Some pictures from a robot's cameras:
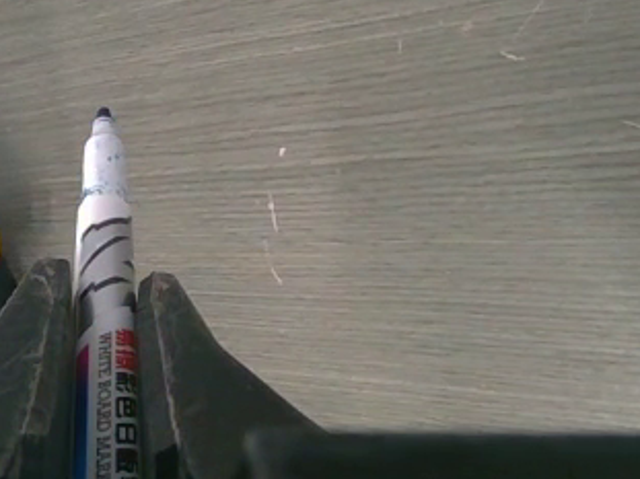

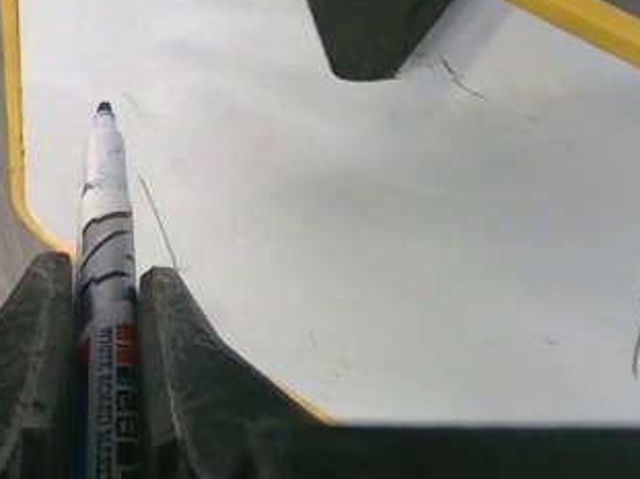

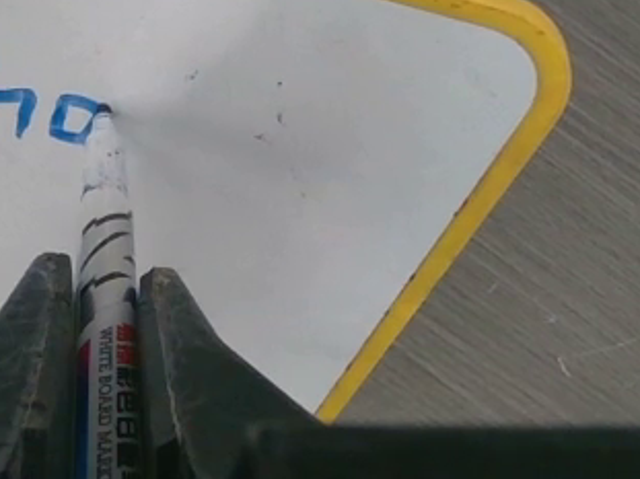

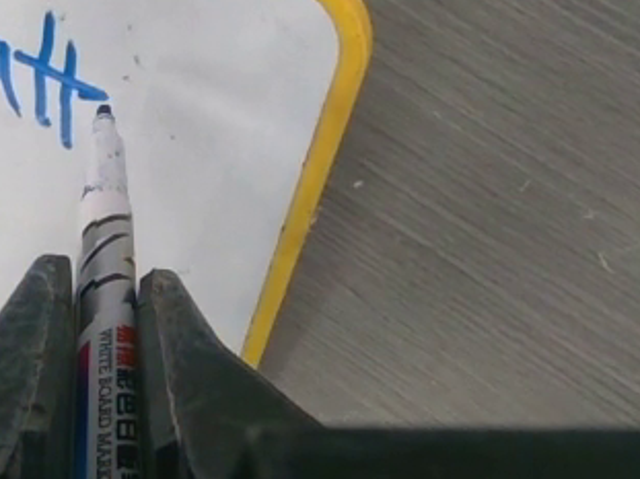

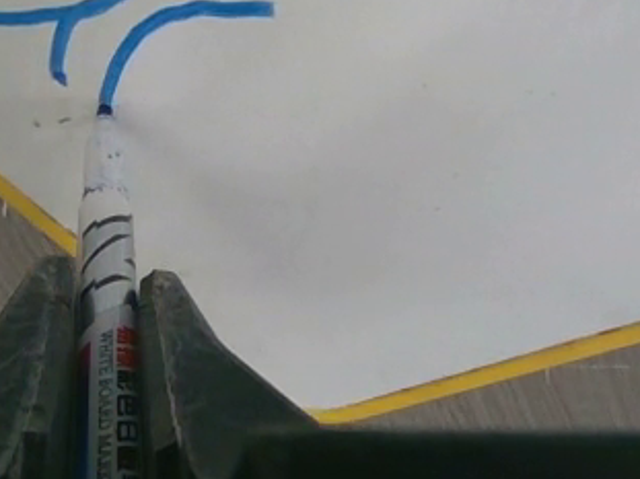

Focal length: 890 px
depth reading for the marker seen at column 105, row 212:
150 mm
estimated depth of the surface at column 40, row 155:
193 mm
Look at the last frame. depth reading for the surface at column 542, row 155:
177 mm
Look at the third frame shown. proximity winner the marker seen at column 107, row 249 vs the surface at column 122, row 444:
the surface at column 122, row 444
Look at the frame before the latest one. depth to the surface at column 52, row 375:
98 mm
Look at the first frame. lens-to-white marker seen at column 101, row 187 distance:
155 mm
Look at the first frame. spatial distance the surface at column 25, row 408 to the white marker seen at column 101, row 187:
76 mm
